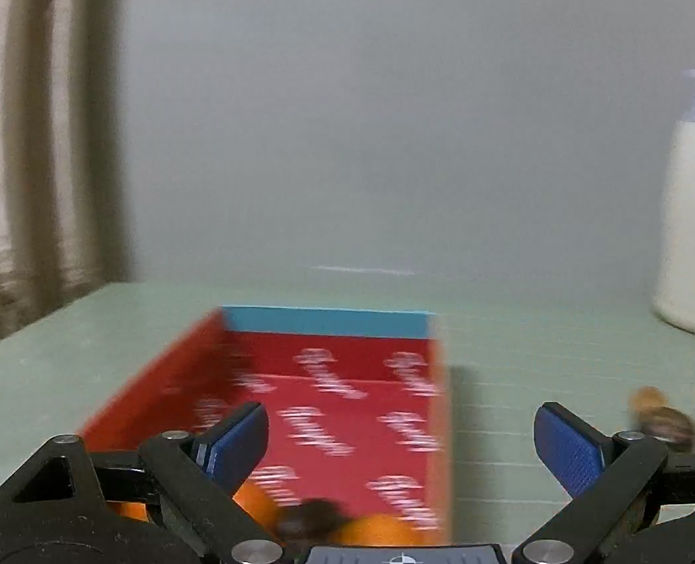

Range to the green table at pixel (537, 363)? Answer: Around 388 mm.
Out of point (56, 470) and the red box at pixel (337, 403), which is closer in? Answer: Closer: point (56, 470)
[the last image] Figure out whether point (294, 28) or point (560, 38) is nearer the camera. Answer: point (560, 38)
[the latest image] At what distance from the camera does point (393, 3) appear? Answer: Roughly 531 mm.
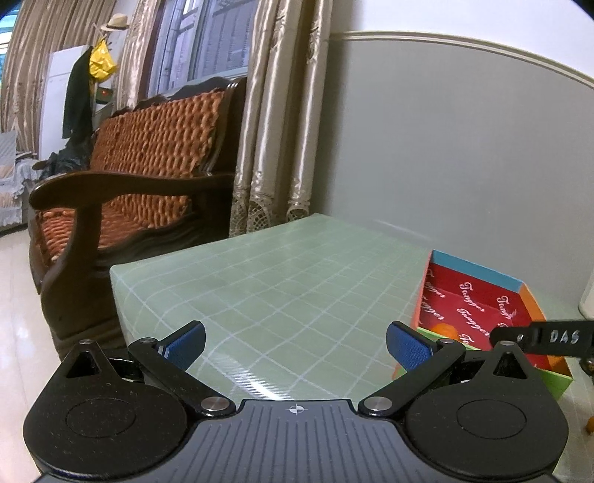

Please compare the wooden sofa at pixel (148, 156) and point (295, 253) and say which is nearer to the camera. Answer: I'd say point (295, 253).
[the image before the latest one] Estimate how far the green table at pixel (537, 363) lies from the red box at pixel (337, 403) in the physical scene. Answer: About 171 mm apart.
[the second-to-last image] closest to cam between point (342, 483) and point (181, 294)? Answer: Going with point (342, 483).
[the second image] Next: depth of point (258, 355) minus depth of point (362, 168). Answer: I'd say -475 mm.
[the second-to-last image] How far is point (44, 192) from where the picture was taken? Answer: Approximately 646 mm.
